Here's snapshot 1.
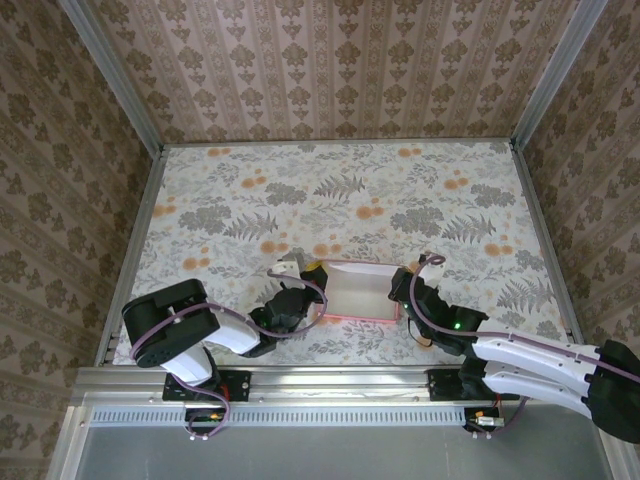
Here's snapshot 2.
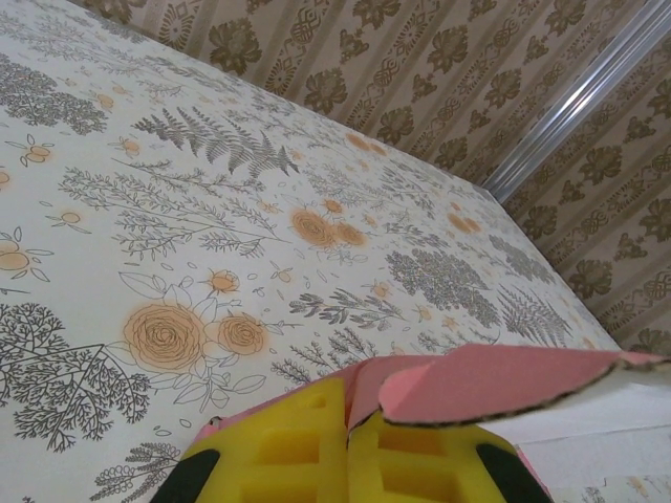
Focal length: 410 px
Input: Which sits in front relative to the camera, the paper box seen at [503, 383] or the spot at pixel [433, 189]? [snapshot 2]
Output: the paper box seen at [503, 383]
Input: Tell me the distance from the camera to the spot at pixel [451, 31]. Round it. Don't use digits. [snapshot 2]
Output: fifty-nine centimetres
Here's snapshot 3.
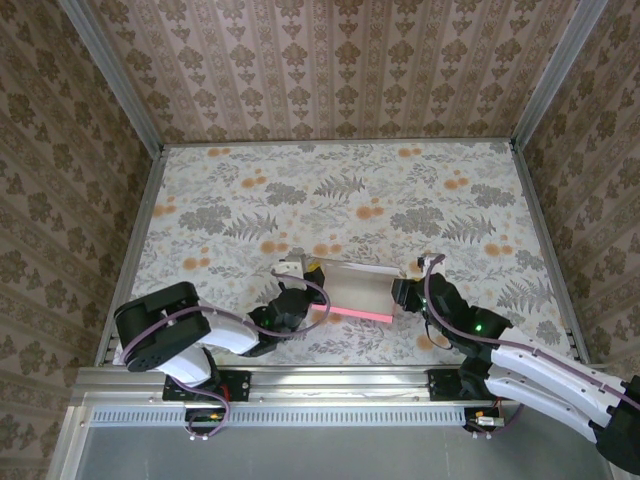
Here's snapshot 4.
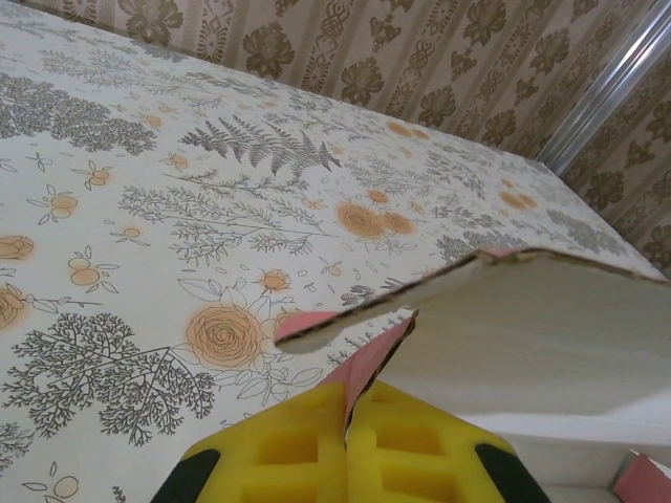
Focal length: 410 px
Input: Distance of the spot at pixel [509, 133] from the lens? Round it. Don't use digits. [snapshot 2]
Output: seventy-six centimetres
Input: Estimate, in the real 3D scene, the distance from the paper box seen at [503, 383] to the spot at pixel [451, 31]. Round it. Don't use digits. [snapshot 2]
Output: sixty-five centimetres
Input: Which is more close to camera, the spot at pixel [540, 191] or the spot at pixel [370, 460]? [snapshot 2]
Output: the spot at pixel [370, 460]
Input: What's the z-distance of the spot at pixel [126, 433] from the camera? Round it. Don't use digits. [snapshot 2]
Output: seventeen centimetres
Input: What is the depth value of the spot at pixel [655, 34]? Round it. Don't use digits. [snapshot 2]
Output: sixty-five centimetres
